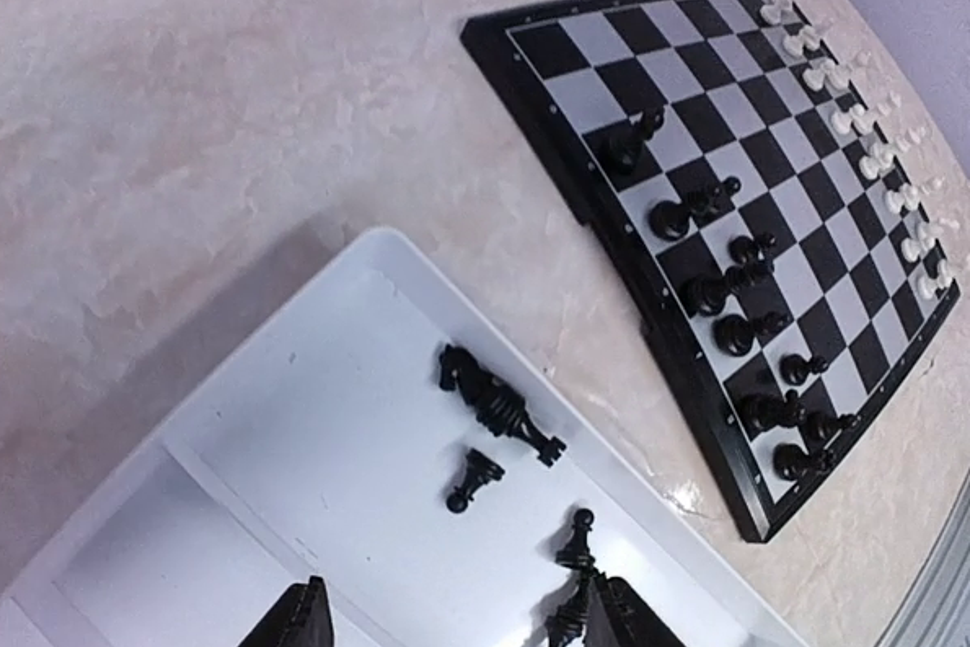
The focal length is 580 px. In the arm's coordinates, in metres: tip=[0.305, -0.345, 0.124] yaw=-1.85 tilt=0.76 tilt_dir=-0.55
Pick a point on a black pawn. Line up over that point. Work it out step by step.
Black pawn: pixel (483, 470)
Where the gripper would land: (381, 544)
Gap right in the picture ≈ 0.036 m
Gap up in the picture ≈ 0.027 m
Picture right, in the arm's axes = (cos(yaw), sin(yaw)) = (cos(-1.85), sin(-1.85)) = (-0.276, -0.961)
Picture up, in the arm's axes = (-sin(yaw), cos(yaw)) = (0.961, -0.276)
Move = gap right * picture right + gap up * picture up = 0.036 * (-0.276, -0.961) + 0.027 * (0.961, -0.276) = (0.016, -0.042) m
Target = tip + move = (0.305, -0.345) + (0.016, -0.042) = (0.321, -0.387) m
Distance to move = sqrt(0.016^2 + (-0.042)^2) = 0.045 m
Already lined up (within 0.02 m)? 0.045 >= 0.02, so no
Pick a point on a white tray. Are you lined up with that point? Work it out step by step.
White tray: pixel (308, 462)
Where the gripper would land: (381, 544)
Gap right in the picture ≈ -0.026 m
Gap up in the picture ≈ 0.030 m
Picture right, in the arm's axes = (cos(yaw), sin(yaw)) = (cos(-1.85), sin(-1.85)) = (-0.276, -0.961)
Picture up, in the arm's axes = (-sin(yaw), cos(yaw)) = (0.961, -0.276)
Move = gap right * picture right + gap up * picture up = -0.026 * (-0.276, -0.961) + 0.030 * (0.961, -0.276) = (0.036, 0.017) m
Target = tip + move = (0.305, -0.345) + (0.036, 0.017) = (0.341, -0.328) m
Distance to move = sqrt(0.036^2 + 0.017^2) = 0.040 m
Lined up (within 0.02 m)? 0.040 >= 0.02, so no
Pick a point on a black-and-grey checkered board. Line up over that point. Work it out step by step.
Black-and-grey checkered board: pixel (581, 66)
Where the gripper would land: (381, 544)
Gap right in the picture ≈ 0.090 m
Gap up in the picture ≈ 0.211 m
Picture right, in the arm's axes = (cos(yaw), sin(yaw)) = (cos(-1.85), sin(-1.85)) = (-0.276, -0.961)
Picture up, in the arm's axes = (-sin(yaw), cos(yaw)) = (0.961, -0.276)
Move = gap right * picture right + gap up * picture up = 0.090 * (-0.276, -0.961) + 0.211 * (0.961, -0.276) = (0.178, -0.145) m
Target = tip + move = (0.305, -0.345) + (0.178, -0.145) = (0.483, -0.490) m
Distance to move = sqrt(0.178^2 + (-0.145)^2) = 0.230 m
Already lined up (within 0.02 m)? 0.230 >= 0.02, so no
